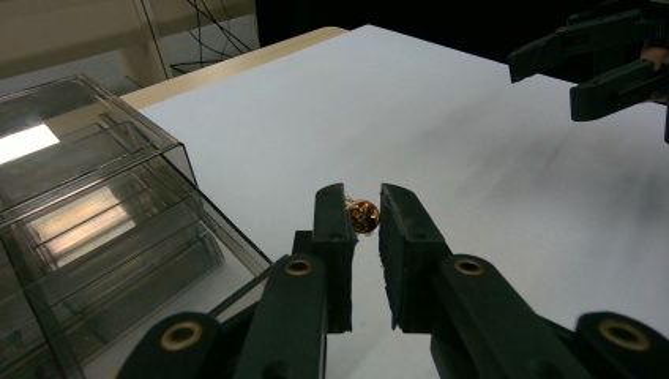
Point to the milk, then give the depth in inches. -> milk not visible
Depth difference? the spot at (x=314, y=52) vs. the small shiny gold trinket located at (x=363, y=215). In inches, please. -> 17.5 inches
